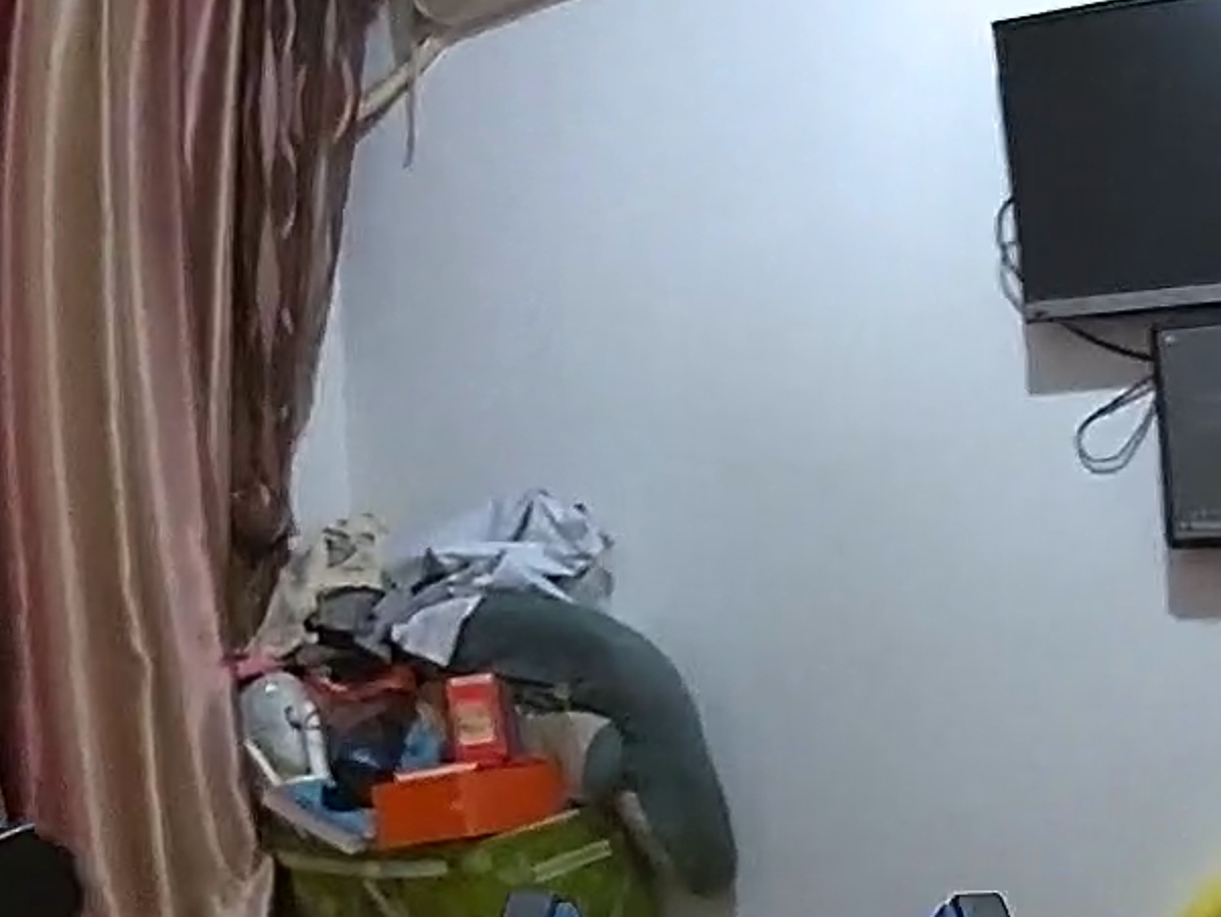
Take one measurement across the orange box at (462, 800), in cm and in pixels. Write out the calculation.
Actual size ≈ 28.7 cm
Opposite edges: (373, 814), (564, 786)
Size in pixels = √((564 - 373)² + (814 - 786)²) = 193 px
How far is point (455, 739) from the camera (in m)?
1.76
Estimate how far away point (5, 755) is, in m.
1.60
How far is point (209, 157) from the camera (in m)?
1.99
